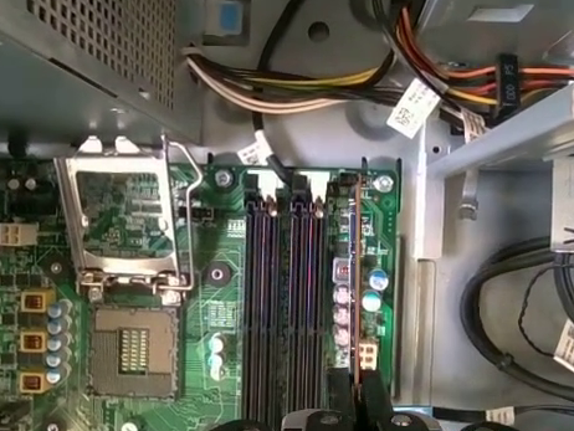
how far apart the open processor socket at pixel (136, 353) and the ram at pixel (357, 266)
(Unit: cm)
10.8 cm
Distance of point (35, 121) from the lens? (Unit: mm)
185 mm
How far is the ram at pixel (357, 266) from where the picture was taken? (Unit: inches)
8.4 in
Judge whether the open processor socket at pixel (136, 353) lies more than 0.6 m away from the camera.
No
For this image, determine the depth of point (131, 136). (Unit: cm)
19.6 cm
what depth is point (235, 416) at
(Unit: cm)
22.3 cm
